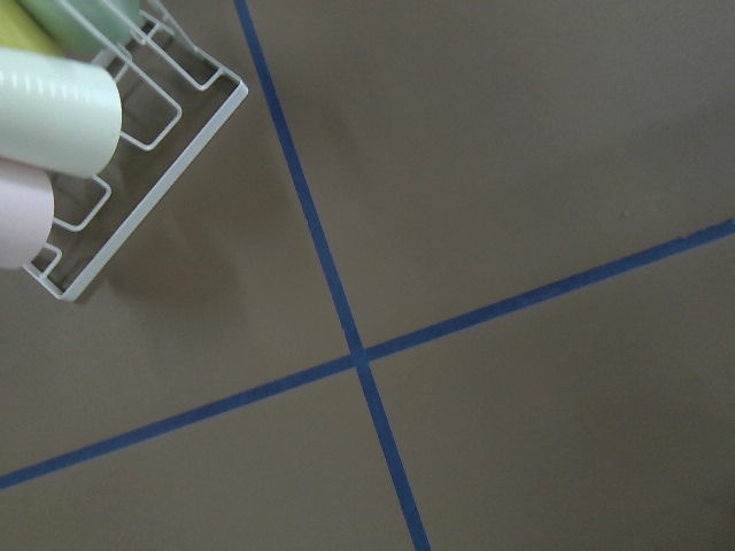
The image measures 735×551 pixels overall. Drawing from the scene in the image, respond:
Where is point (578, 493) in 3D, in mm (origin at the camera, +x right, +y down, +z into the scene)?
(133, 136, 337)

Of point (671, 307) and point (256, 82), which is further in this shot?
point (256, 82)

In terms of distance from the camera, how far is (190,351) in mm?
399

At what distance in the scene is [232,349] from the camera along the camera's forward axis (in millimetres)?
393

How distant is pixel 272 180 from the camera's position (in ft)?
1.358

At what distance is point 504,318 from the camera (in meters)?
0.365

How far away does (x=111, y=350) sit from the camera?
0.410 meters

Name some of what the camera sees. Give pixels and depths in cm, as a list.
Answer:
- cup rack [102, 194]: 43.5 cm

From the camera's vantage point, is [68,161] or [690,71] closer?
[68,161]

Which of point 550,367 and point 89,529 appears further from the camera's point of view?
point 89,529

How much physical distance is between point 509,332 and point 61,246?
1.173 feet

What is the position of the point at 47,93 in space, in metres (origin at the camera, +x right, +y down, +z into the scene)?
(-0.188, -0.109, 0.312)

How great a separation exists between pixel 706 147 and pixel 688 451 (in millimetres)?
203

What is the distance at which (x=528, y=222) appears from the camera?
375 mm

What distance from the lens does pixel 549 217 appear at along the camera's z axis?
37.3cm

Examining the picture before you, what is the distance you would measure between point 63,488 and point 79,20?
1.073 ft

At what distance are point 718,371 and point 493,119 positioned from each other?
0.740ft

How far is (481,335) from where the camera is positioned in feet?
1.198
